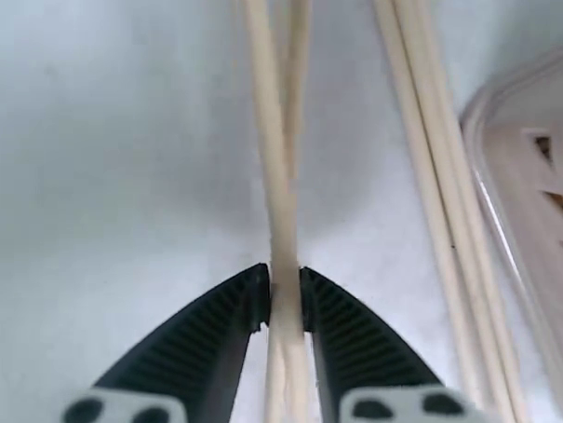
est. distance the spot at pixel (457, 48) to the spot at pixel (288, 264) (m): 0.090
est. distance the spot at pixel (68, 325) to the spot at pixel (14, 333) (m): 0.017
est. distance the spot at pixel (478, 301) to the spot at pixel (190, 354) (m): 0.111
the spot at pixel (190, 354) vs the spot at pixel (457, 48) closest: spot at pixel (190, 354)
